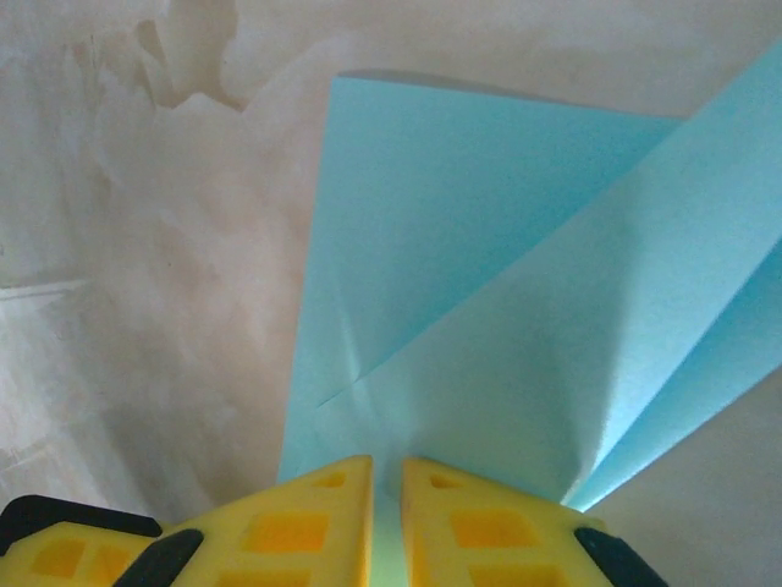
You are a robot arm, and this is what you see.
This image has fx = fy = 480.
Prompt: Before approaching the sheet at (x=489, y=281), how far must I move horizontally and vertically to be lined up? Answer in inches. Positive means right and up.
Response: (0.6, 1.6)

